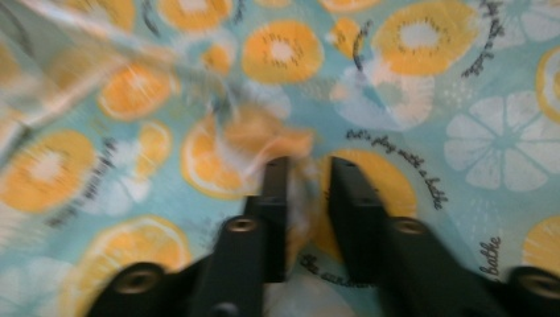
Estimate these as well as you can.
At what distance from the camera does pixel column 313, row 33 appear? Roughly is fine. 135 millimeters
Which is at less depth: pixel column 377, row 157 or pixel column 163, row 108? Pixel column 377, row 157
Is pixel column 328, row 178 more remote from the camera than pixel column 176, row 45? No
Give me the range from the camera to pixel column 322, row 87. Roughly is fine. 119 millimeters
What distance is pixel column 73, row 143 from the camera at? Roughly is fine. 157 millimeters
